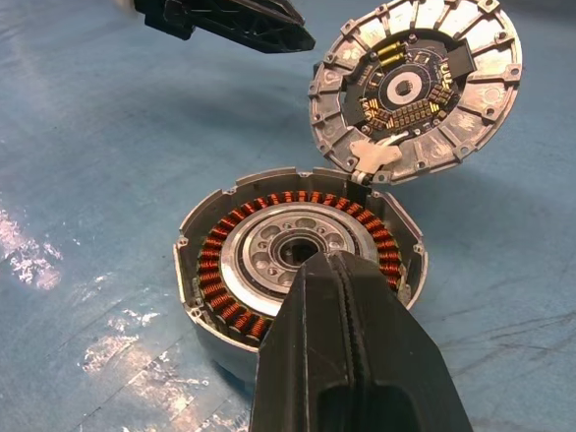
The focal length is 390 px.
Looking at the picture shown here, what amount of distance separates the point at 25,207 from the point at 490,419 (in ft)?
0.837

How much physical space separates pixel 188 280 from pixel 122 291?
53 millimetres

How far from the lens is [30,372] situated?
0.498 ft

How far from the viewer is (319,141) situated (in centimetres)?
19.3

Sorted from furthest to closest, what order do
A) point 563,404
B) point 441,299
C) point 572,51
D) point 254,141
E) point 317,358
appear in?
1. point 572,51
2. point 254,141
3. point 441,299
4. point 563,404
5. point 317,358

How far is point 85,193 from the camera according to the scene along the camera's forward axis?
23.3cm

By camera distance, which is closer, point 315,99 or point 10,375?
point 10,375

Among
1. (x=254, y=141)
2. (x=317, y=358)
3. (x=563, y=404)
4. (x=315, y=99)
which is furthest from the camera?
(x=254, y=141)

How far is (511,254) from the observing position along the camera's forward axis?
18.2 centimetres

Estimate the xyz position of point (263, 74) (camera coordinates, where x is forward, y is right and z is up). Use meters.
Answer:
(0.339, -0.021, 0.123)

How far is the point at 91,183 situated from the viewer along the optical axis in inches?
9.41

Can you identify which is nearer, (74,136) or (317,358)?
(317,358)

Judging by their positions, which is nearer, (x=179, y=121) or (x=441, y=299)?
(x=441, y=299)

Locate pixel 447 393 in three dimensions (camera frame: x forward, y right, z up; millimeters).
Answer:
(60, 25, -28)

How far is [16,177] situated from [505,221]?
11.51 inches

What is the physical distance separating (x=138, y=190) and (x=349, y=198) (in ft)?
0.423

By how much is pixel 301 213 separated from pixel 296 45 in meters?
0.136

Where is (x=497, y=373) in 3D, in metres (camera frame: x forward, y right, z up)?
(0.142, 0.078, -0.058)

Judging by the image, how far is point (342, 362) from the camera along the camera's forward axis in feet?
0.205

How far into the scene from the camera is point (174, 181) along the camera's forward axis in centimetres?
23.6

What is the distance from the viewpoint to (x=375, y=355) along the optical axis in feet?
0.204

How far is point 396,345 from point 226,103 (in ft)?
0.885

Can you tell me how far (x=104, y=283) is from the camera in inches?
7.18
